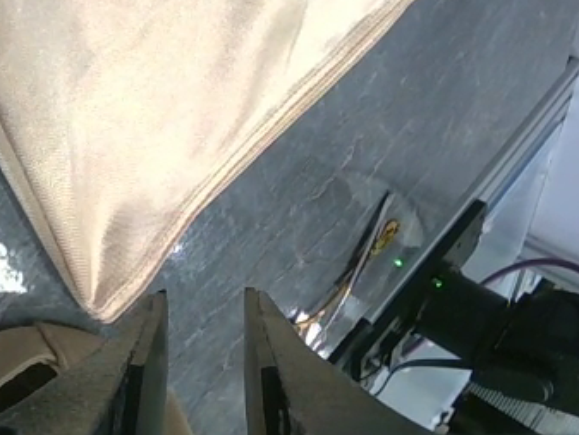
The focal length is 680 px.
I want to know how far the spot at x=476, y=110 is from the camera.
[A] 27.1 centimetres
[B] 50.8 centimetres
[B] 50.8 centimetres

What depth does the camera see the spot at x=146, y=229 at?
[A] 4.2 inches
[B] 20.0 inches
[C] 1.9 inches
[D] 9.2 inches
[D] 9.2 inches

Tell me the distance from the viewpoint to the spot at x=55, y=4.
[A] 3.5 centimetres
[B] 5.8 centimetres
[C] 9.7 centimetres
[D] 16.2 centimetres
[D] 16.2 centimetres

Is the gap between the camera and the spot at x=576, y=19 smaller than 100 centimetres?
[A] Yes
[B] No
[A] Yes

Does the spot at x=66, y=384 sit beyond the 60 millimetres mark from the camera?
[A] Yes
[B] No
[A] Yes

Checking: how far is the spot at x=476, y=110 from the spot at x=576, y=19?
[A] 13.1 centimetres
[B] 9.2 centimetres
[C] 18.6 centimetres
[C] 18.6 centimetres

